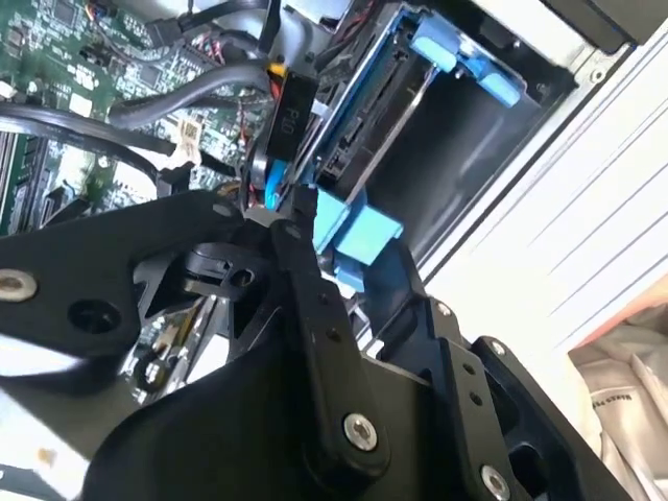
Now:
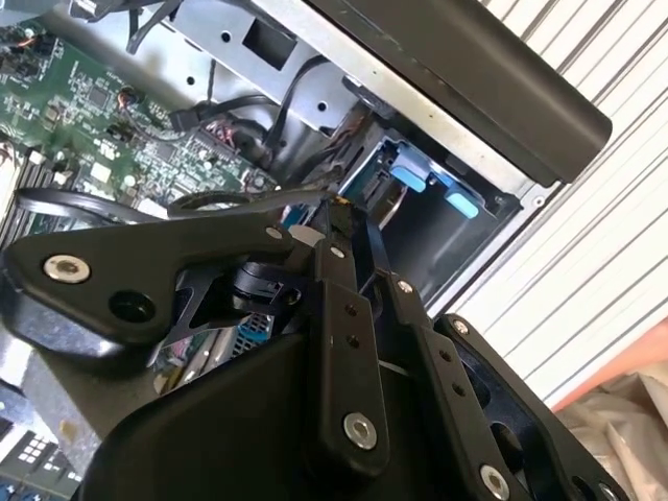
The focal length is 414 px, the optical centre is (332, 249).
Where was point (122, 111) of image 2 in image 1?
[94, 28]
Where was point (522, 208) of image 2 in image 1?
[576, 86]
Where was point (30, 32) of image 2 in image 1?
out of view
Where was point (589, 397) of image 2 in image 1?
[614, 329]
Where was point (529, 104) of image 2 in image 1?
out of view
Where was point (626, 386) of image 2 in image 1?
[654, 317]
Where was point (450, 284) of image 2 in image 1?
[484, 191]
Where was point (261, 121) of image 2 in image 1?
[253, 31]
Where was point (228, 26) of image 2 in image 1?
out of view
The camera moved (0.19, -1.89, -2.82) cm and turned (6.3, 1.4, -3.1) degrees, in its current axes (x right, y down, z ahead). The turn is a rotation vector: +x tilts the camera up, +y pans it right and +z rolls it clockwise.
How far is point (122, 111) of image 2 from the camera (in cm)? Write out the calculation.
In image 1: (94, 28)
Lens distortion: small
With the camera's turn undone = (94, 28) rotated by (-6.3, -1.4, 3.1) degrees = (104, 69)
Parallax in y = 69 - 111 = -42 px
Pixels from centre = 69 - 249 = -180 px
Depth = (focal length * move down - pixels from centre * move ahead) / parallax = (414 * (-1.89) - (-180) * (-2.82)) / (-42) = (-782.46 - 507.6) / (-42) = -1290.06 / (-42) = 30.7 cm
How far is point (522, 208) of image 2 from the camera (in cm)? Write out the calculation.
In image 1: (576, 86)
Lens distortion: small
With the camera's turn undone = (576, 86) rotated by (-6.3, -1.4, 3.1) degrees = (561, 151)
Parallax in y = 151 - 208 = -57 px
Pixels from centre = 151 - 249 = -98 px
Depth = (focal length * move down - pixels from centre * move ahead) / parallax = (414 * (-1.89) - (-98) * (-2.82)) / (-57) = (-782.46 - 276.36) / (-57) = -1058.82 / (-57) = 18.6 cm
